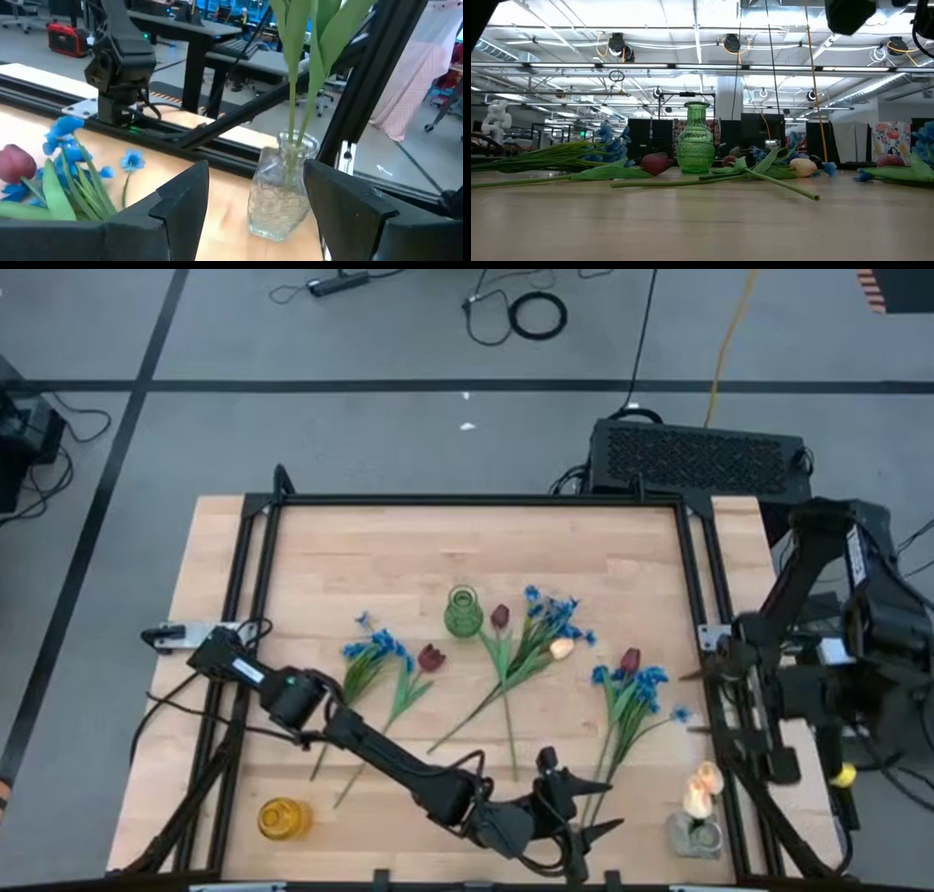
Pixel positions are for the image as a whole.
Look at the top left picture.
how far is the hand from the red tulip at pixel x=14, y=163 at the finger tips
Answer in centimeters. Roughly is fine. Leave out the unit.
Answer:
29
